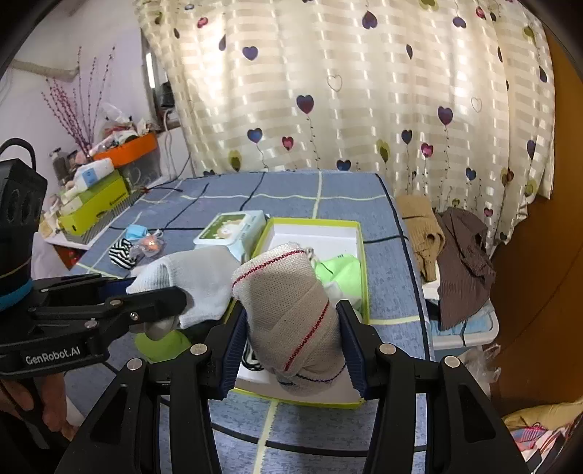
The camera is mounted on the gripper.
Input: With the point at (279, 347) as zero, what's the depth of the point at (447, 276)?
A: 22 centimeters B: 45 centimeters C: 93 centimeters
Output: B
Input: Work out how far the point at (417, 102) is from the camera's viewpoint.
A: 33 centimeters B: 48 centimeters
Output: B
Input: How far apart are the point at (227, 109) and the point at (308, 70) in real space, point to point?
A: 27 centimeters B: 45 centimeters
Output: A
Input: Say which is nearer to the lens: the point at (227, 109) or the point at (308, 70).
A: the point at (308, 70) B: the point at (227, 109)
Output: A
